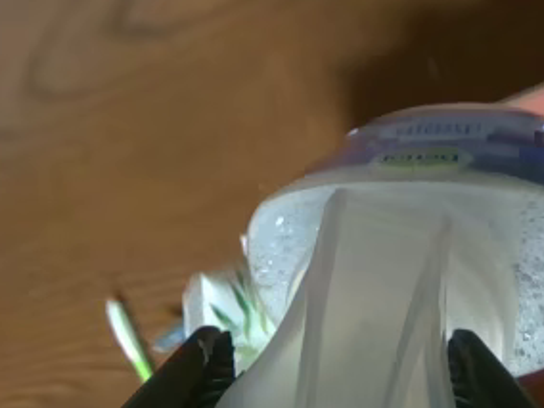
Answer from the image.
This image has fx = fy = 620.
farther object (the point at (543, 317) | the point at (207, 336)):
point at (543, 317)
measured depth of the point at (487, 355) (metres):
0.083
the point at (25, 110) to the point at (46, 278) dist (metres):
0.146
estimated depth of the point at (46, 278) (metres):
0.563
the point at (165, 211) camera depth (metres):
0.472
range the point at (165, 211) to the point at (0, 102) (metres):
0.192
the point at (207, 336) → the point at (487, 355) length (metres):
0.041
